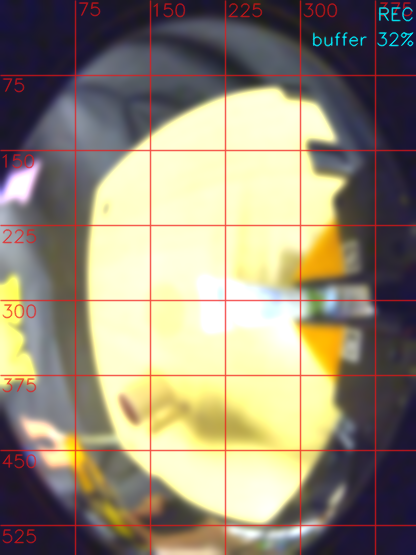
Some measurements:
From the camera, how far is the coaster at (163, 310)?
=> Roughly 29 cm
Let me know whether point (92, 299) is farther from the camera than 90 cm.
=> No
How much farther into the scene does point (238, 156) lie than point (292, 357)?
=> Roughly 4 cm
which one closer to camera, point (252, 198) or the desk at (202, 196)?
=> Point (252, 198)
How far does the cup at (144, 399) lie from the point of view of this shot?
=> Roughly 23 cm
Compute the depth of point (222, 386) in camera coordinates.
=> Roughly 23 cm
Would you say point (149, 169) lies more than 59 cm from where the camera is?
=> No
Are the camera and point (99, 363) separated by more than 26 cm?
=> Yes
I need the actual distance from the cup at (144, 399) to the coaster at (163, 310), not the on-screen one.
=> Roughly 15 cm
